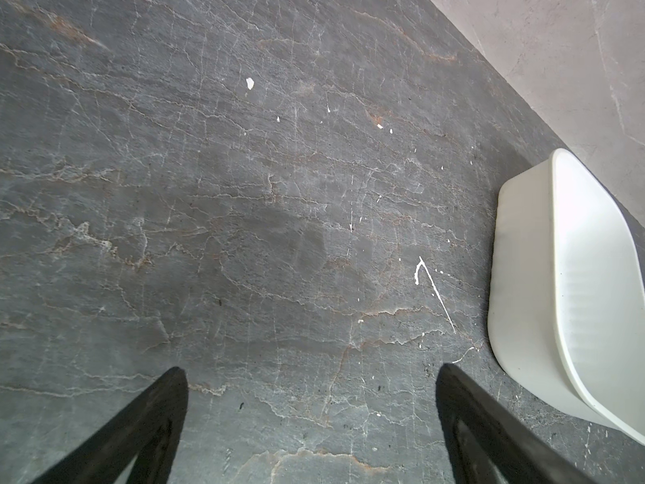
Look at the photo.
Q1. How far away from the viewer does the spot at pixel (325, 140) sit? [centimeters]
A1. The spot at pixel (325, 140) is at a depth of 23.2 cm.

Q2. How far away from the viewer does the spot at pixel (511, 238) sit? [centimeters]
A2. The distance from the camera to the spot at pixel (511, 238) is 28.5 cm.

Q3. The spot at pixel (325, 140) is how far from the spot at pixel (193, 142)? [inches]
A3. Between the spot at pixel (193, 142) and the spot at pixel (325, 140), the distance is 4.2 in.

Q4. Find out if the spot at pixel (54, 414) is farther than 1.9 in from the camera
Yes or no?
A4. yes

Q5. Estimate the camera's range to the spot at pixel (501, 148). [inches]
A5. The distance from the camera to the spot at pixel (501, 148) is 14.8 in.

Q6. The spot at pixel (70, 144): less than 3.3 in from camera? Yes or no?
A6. no

